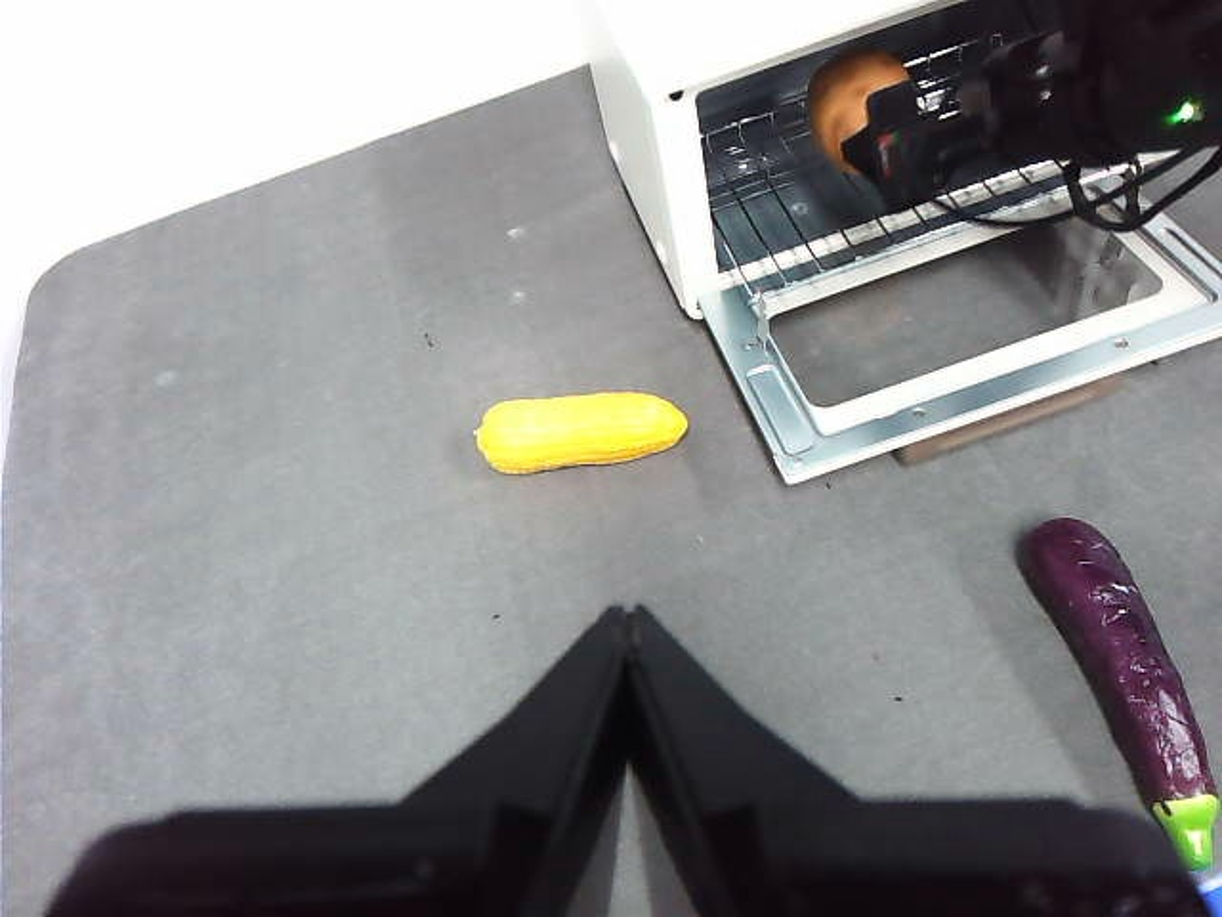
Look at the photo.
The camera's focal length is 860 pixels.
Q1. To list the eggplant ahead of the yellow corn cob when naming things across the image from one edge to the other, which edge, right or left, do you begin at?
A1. Right.

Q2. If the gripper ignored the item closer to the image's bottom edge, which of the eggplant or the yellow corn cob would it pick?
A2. The yellow corn cob.

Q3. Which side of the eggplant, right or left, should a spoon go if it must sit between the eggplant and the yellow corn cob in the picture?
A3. Left.

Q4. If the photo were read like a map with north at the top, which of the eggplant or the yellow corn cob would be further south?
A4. The eggplant.

